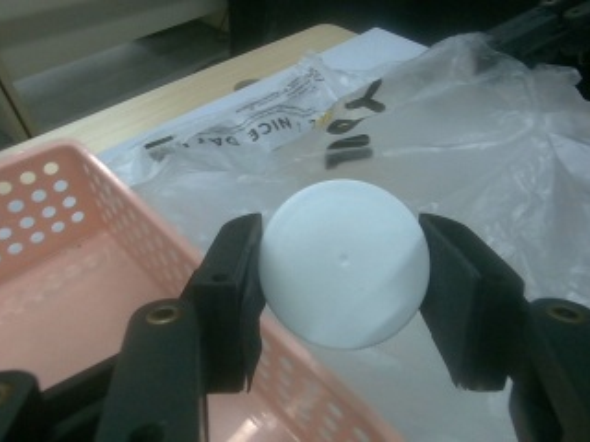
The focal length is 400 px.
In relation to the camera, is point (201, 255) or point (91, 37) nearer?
point (201, 255)

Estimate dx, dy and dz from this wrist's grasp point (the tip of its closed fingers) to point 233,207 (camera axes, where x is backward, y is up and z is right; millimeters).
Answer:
(-226, 19, -64)

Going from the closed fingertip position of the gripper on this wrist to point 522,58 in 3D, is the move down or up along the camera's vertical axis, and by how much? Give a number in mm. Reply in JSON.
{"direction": "up", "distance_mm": 90}

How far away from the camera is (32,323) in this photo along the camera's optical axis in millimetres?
270

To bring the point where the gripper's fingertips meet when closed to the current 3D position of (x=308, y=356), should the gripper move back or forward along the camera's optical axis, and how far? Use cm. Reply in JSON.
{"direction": "forward", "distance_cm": 6.3}

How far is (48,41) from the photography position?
52.25 inches

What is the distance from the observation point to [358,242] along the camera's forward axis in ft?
0.268

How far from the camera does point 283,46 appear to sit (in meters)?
0.604

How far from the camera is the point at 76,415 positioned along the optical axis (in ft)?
0.207

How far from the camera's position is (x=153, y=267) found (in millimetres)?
276

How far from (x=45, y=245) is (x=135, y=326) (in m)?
0.286

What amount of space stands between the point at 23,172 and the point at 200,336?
0.265m

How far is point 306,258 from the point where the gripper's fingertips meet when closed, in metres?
0.033

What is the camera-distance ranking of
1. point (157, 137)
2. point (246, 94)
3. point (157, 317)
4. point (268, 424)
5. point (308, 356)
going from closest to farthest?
point (157, 317), point (308, 356), point (268, 424), point (157, 137), point (246, 94)

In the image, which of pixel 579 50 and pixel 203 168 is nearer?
pixel 579 50

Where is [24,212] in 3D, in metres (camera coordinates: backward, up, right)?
(-0.280, 0.006, -0.188)

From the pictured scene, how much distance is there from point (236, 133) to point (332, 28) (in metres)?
0.406

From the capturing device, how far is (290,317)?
80mm

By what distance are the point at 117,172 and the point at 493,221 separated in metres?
0.343

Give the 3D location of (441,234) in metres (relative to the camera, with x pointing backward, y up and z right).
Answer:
(-0.082, -0.003, 0.030)

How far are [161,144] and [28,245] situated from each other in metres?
0.147

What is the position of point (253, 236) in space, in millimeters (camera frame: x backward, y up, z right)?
(-89, -3, -9)

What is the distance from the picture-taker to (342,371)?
0.256 m

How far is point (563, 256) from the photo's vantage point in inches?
12.79

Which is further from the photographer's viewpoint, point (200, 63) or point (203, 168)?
point (200, 63)

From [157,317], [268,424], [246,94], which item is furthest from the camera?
[246,94]

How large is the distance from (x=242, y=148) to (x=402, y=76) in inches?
6.74
